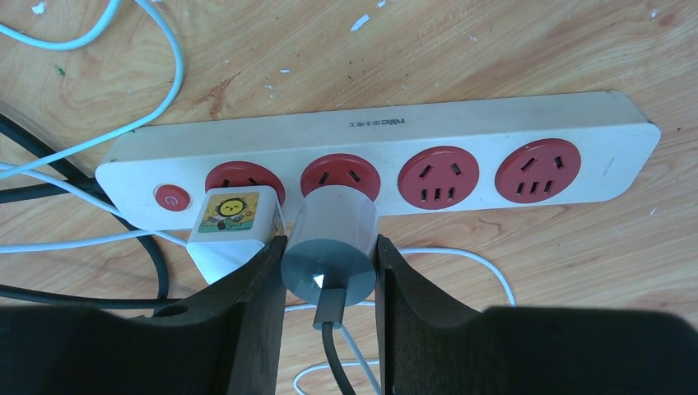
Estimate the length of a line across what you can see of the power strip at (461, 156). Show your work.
Physical size ≈ 24.8 cm
Opposite edges: (98, 182), (658, 142)
Size in pixels = √((658 − 98)² + (182 − 142)²) = 561 px
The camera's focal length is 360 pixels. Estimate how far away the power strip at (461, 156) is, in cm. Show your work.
Depth = focal length × physical size ÷ size in pixels = 360 × 24.8 ÷ 561 = 15.9 cm
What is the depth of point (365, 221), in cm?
13.3
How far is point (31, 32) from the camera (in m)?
0.143
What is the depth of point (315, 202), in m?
0.137
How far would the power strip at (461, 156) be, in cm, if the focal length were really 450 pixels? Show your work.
Depth = focal length × physical size ÷ size in pixels = 450 × 24.8 ÷ 561 = 19.9 cm
